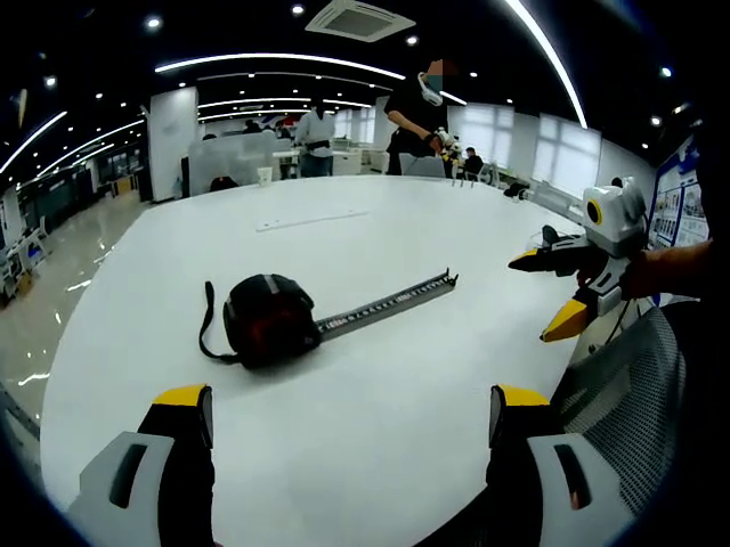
Relative to the spot at pixel (288, 290), how far back does the spot at pixel (277, 202) sit? Use a full sentence.
Seen from the camera, the spot at pixel (277, 202) lies further off than the spot at pixel (288, 290) by about 0.513 m.
Report the depth value at the case near (268, 320). Use a full sentence.
Along the camera's viewing axis, the case near (268, 320) is 0.189 m out.
Seen from the camera, which is farther off, the spot at pixel (340, 164) or the spot at pixel (357, 377)? Use a full sentence.
In terms of distance to the camera, between the spot at pixel (340, 164) and the spot at pixel (357, 377) the larger belongs to the spot at pixel (340, 164).
Which is farther out, the spot at pixel (228, 205) or the spot at pixel (415, 460)? Use a full sentence.
Looking at the spot at pixel (228, 205) and the spot at pixel (415, 460), the one further back is the spot at pixel (228, 205).
Can you tell how far the spot at pixel (496, 177) is from the camera? Use a full sentence.
The camera sees the spot at pixel (496, 177) at a depth of 3.166 m.
